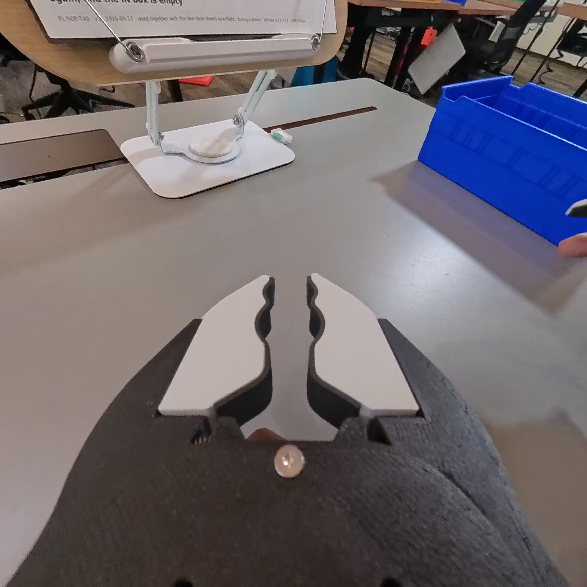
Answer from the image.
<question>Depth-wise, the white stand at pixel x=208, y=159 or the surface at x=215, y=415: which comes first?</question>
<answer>It's the surface at x=215, y=415.</answer>
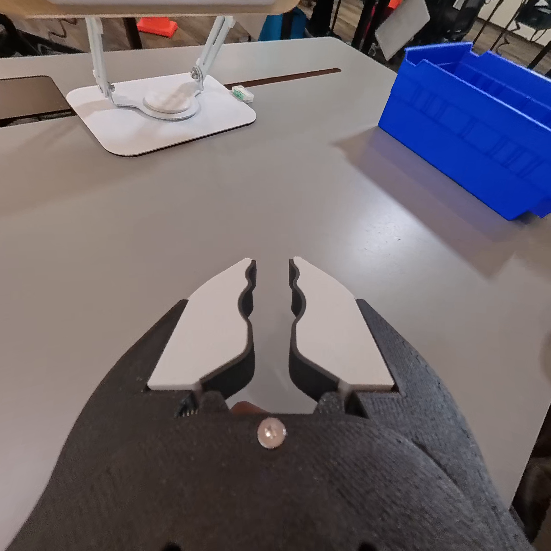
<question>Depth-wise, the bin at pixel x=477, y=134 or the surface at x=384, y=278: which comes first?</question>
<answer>It's the surface at x=384, y=278.</answer>
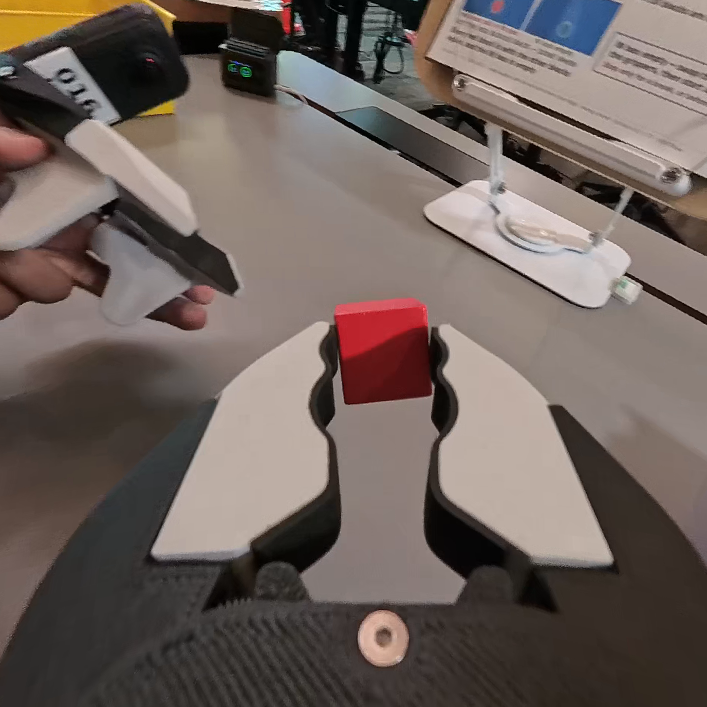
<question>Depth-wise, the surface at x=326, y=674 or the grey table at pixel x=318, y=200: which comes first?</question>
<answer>It's the surface at x=326, y=674.</answer>
